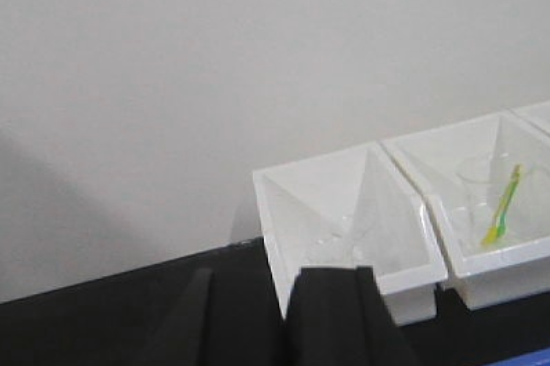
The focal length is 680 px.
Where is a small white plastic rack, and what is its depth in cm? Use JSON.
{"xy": [343, 207], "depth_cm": 81.7}
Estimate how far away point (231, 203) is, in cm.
87.4
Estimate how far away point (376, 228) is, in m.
0.715
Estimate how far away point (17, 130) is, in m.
0.818
